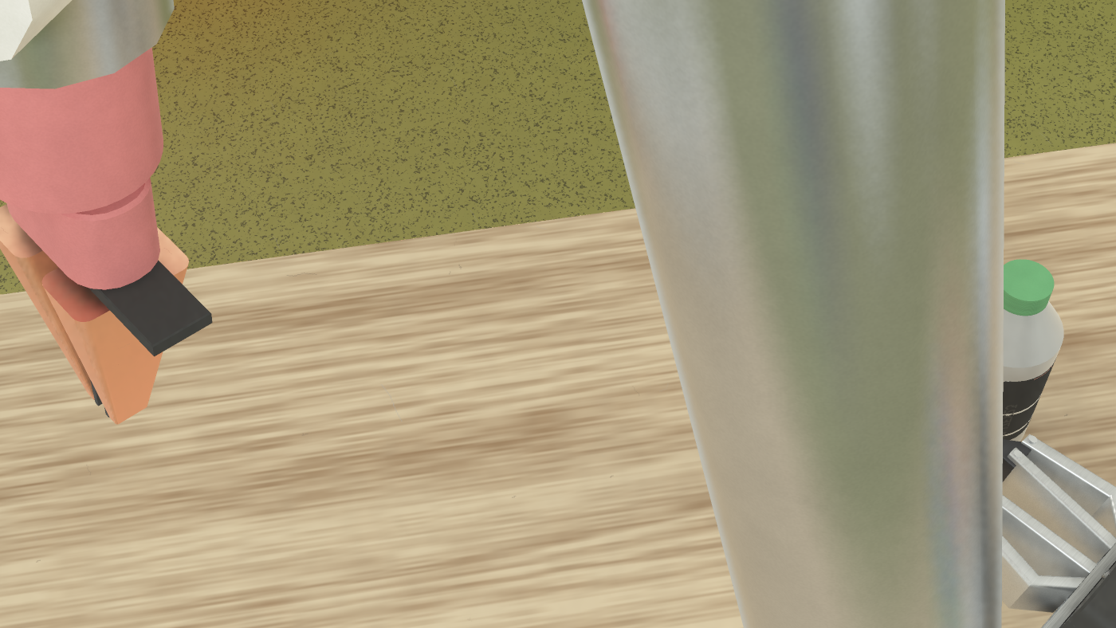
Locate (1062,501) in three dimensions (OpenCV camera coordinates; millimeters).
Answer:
(242, 90, 664)

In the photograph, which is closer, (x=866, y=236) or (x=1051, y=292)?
(x=866, y=236)

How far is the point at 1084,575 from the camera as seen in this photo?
25.25 inches

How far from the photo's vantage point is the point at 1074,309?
0.915m

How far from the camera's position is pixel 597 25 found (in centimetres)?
24.9

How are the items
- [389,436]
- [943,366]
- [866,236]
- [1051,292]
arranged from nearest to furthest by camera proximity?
1. [866,236]
2. [943,366]
3. [1051,292]
4. [389,436]

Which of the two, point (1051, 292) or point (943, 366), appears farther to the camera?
point (1051, 292)

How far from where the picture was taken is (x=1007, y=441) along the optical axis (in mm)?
686

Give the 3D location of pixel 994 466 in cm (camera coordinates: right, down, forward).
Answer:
(10.6, 3.7, 33.6)

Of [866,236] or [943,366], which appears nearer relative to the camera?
[866,236]

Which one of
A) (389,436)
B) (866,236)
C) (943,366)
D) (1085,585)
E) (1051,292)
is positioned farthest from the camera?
(389,436)

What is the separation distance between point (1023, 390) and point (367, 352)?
413mm

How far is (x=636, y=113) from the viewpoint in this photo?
251mm

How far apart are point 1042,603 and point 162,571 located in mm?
495

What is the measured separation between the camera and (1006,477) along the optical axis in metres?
0.684

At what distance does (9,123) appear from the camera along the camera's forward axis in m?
0.401

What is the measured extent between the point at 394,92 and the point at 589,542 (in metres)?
1.347

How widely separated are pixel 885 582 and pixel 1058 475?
387 mm

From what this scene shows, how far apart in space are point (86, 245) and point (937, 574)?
0.280 m

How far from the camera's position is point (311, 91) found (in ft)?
6.785

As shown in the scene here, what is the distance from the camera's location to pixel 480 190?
1930mm

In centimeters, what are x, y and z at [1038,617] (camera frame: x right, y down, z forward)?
(27.2, 17.2, 78.3)

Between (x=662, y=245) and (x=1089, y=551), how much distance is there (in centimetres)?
46.7
